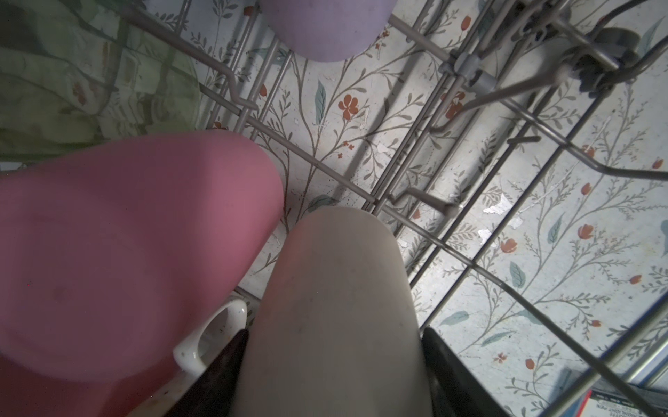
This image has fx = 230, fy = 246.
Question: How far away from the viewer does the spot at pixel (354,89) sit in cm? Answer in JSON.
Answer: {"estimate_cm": 17.6}

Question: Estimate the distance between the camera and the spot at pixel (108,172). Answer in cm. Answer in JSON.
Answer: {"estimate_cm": 6.0}

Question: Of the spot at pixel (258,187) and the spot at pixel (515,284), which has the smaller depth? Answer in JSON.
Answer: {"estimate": "spot at pixel (258,187)"}

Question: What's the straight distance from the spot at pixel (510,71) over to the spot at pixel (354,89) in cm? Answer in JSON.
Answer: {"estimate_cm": 10.9}

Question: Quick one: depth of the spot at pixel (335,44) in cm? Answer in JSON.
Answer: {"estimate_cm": 11.7}

